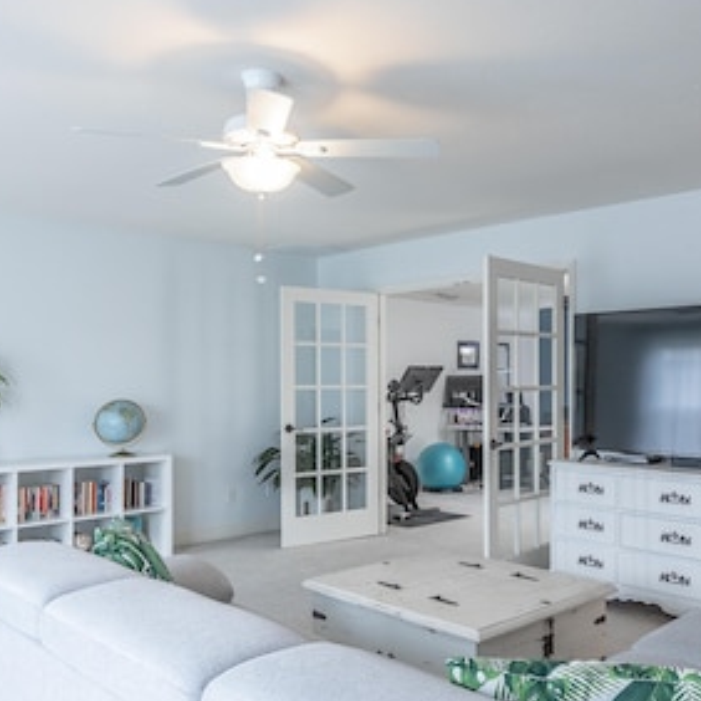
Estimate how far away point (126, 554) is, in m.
2.207
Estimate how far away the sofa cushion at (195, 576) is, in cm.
255.9
